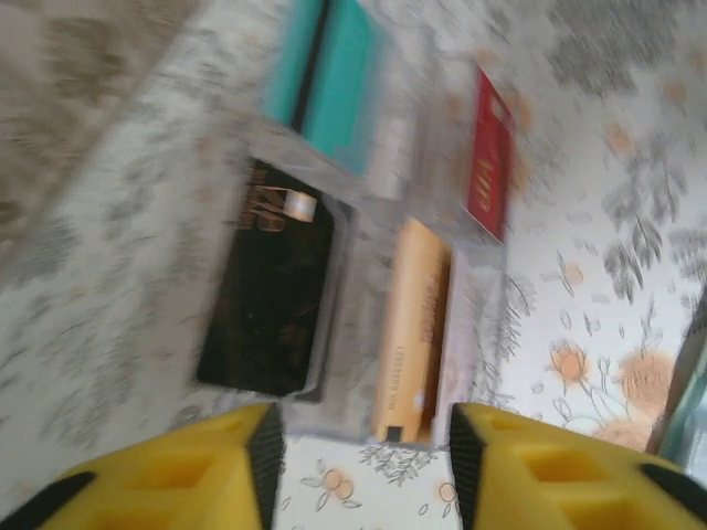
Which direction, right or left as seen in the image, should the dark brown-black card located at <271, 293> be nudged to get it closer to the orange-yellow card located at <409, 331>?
right

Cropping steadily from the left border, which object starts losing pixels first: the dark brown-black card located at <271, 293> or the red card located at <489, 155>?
the dark brown-black card

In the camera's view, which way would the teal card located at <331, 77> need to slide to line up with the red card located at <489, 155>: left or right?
right

